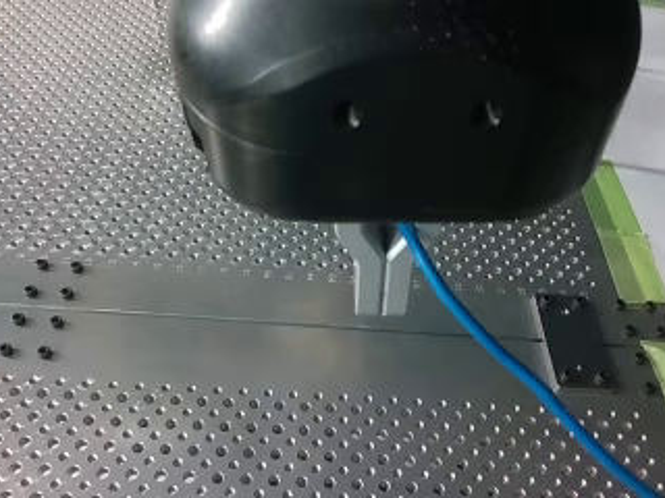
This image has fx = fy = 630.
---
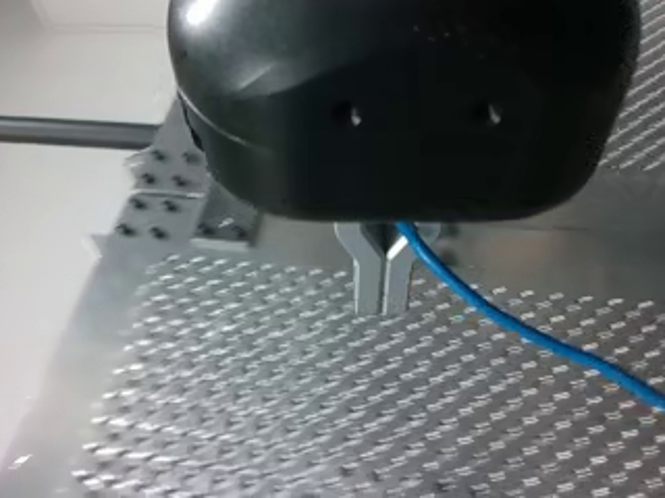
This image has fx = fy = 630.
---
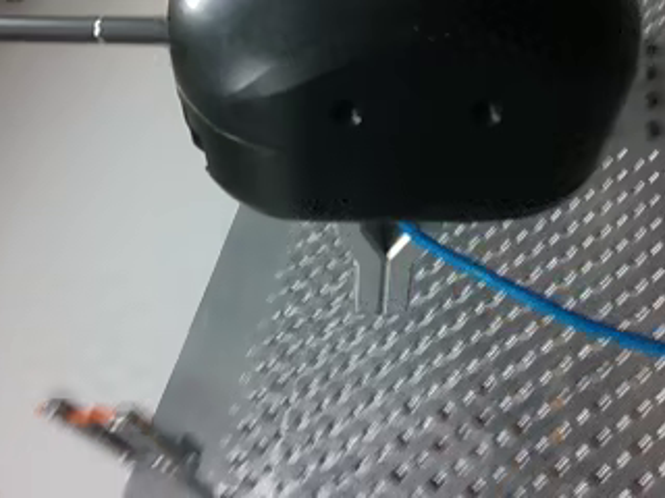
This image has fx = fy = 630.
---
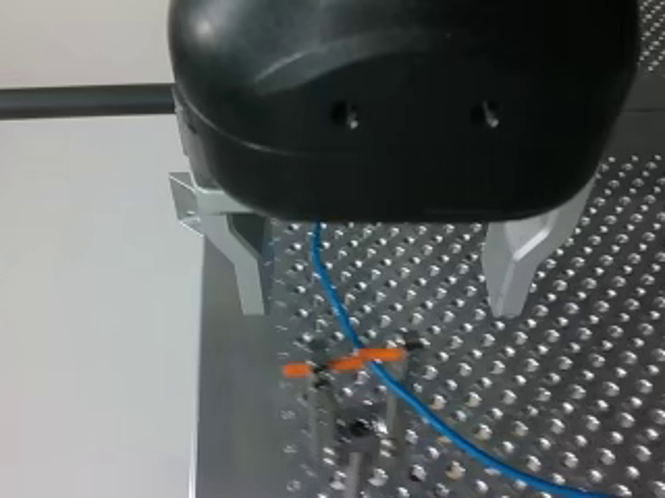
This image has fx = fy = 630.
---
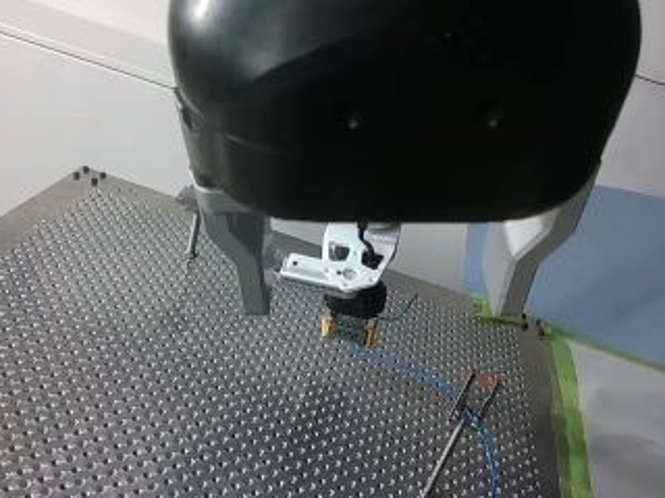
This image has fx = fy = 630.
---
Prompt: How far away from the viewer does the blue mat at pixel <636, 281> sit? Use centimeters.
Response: 119.3 centimetres.

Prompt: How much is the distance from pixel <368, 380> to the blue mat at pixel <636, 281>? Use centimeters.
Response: 67.1 centimetres.

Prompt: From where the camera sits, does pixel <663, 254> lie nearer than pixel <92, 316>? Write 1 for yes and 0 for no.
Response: 0

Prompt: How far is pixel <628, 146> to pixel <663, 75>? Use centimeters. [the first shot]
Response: 22.5 centimetres.

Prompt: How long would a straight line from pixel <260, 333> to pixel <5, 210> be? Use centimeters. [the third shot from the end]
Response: 29.2 centimetres.

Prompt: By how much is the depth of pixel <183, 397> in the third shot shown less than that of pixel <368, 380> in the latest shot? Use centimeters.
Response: 40.8 centimetres.

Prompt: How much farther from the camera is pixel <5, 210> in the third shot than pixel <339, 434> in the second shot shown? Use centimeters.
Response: 13.9 centimetres.

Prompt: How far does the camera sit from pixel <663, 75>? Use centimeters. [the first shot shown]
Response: 91.9 centimetres.

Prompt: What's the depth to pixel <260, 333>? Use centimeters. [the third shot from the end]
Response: 40.4 centimetres.

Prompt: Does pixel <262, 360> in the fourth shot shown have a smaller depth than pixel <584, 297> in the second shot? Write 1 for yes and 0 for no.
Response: 1

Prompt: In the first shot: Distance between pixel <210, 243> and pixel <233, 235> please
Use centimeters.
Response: 2.4 centimetres.

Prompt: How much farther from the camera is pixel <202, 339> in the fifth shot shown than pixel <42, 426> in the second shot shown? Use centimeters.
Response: 33.6 centimetres.

